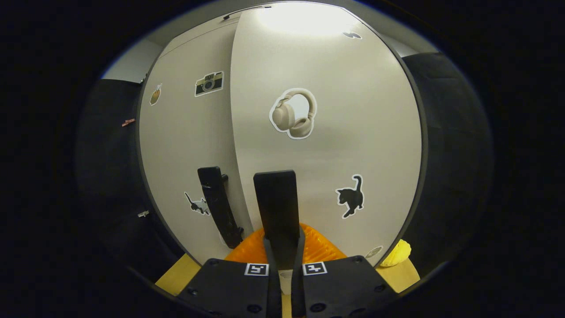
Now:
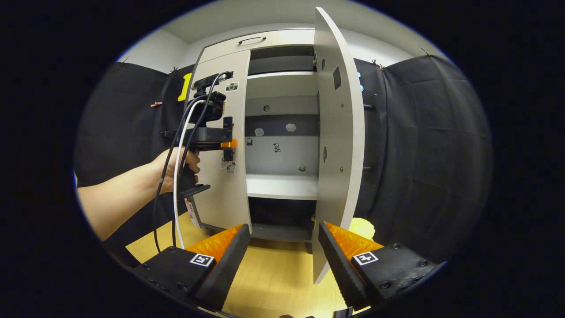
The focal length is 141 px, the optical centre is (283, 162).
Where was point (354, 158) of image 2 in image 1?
moved
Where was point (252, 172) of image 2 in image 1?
hidden
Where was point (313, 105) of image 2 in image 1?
hidden
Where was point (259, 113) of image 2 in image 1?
hidden
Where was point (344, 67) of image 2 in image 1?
moved
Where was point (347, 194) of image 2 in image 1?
moved
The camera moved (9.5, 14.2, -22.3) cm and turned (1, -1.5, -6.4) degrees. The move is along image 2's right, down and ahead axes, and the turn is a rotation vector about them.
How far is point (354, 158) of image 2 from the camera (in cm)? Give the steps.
Match in image 1: it moved, so can't triangulate
Depth ≈ 13.6 cm
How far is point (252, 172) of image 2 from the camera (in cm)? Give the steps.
Match in image 1: hidden, so can't triangulate
Depth ≈ 66.4 cm
